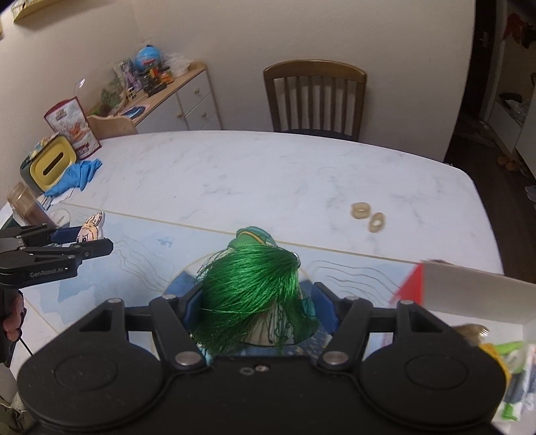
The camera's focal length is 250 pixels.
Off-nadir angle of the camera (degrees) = 40
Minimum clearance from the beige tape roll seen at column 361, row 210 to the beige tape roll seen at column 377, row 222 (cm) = 1
